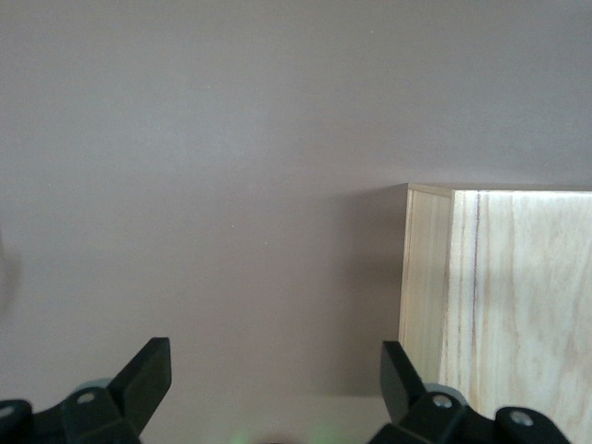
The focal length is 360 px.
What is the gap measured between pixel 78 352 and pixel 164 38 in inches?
23.75

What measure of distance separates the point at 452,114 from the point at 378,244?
254mm

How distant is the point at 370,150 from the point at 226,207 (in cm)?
27.1

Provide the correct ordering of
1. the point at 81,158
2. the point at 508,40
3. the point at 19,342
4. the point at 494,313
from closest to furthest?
the point at 494,313
the point at 508,40
the point at 81,158
the point at 19,342

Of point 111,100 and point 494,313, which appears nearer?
point 494,313

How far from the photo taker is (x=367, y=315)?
660 millimetres

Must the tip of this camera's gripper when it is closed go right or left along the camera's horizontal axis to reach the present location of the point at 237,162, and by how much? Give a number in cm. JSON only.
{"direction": "left", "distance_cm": 9.7}

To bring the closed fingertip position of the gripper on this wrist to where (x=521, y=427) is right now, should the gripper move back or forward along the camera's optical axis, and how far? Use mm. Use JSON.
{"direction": "back", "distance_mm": 72}

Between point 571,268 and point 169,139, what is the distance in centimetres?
61.8

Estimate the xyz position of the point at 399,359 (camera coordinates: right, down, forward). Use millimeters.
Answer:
(37, 49, 131)

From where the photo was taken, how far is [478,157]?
2.007ft

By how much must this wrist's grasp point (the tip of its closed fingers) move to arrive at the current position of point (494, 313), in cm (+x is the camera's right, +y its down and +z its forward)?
(24.8, 4.4, 26.9)

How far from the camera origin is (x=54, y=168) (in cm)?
63.6

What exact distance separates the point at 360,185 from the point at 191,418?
0.557 meters

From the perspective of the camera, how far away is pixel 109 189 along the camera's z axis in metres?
0.639

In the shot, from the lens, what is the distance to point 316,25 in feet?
1.927

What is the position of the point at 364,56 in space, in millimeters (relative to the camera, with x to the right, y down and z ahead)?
(110, -281, 592)

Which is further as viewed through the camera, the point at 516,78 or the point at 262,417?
the point at 262,417

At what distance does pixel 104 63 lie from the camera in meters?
0.606

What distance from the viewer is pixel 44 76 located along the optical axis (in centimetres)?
61.3

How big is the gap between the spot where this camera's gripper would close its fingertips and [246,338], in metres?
0.538

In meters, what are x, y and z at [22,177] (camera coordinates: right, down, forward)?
(-0.498, -0.088, 0.641)

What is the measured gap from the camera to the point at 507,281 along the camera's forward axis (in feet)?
1.401

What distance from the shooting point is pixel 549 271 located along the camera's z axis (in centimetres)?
42.3

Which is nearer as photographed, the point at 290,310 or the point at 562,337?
the point at 562,337

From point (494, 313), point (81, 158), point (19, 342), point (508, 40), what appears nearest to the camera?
point (494, 313)

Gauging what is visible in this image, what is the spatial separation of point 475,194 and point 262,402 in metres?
0.547
